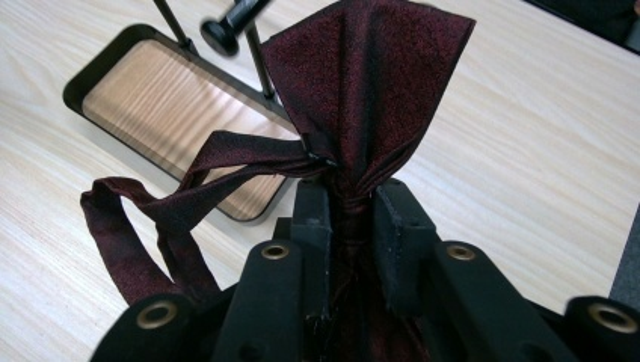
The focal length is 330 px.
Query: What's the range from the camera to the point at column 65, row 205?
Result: Approximately 0.272m.
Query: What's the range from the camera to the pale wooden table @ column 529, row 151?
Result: Approximately 0.296m.
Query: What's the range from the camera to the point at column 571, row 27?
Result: Approximately 0.334m.
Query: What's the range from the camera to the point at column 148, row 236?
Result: Approximately 0.263m.
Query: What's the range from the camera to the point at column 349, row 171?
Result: Approximately 0.094m.
